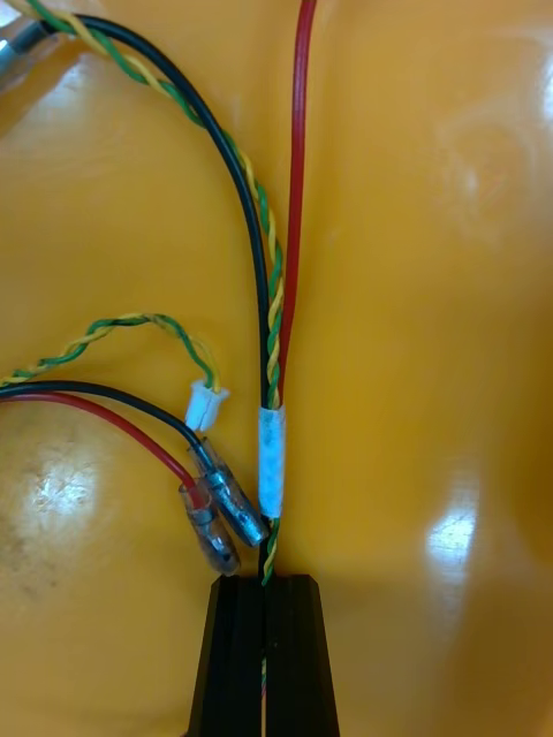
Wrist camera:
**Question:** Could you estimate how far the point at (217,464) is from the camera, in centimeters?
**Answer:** 9.0 cm

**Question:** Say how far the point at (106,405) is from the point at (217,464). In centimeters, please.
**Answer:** 2.5 cm

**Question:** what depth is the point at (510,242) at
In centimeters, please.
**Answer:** 7.6 cm

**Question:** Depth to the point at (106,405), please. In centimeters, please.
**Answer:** 8.9 cm

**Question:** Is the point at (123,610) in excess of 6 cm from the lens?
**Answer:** yes

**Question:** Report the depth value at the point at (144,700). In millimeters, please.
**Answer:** 118 mm

